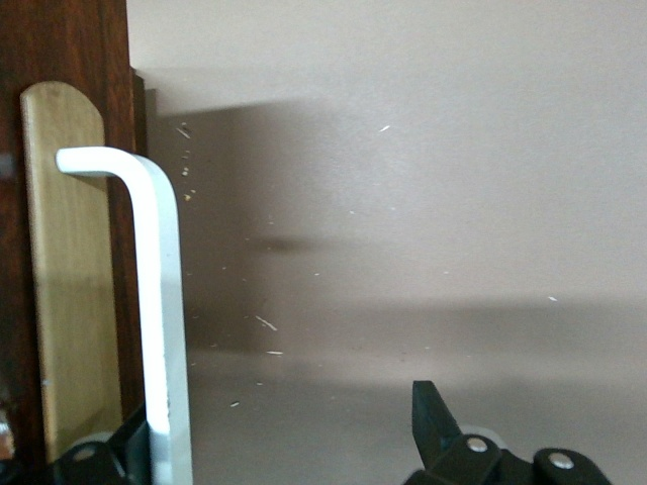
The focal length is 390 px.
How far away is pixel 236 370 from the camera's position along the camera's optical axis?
27.6 cm

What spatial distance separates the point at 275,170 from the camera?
26.0 centimetres

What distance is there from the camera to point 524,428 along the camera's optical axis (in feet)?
0.776

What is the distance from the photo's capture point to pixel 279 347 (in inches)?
10.54

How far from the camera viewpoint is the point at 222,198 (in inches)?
10.61

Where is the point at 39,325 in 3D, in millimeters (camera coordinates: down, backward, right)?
(23, -115, -85)

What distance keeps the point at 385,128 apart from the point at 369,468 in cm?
22.3

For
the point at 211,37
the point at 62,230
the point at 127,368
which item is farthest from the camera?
the point at 211,37

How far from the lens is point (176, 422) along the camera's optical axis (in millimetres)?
116

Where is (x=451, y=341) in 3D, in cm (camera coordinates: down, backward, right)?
(5.9, -24.4, 7.8)

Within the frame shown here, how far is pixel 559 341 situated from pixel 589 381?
0.095ft

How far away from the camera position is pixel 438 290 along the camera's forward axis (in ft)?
0.799

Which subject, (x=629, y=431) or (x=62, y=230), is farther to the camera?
(x=629, y=431)

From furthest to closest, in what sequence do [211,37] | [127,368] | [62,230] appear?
[211,37]
[127,368]
[62,230]

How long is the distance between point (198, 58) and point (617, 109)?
0.261 m

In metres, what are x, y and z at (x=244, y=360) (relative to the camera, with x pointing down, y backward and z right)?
(0.079, -0.274, -0.058)

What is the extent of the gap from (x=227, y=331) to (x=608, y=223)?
0.810 ft

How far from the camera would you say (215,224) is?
27.2 centimetres

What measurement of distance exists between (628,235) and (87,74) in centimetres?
27.3

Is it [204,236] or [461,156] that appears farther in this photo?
[204,236]

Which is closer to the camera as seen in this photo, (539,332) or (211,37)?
(539,332)

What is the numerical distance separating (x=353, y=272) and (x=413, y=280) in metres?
0.039

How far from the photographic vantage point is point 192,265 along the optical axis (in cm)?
27.7
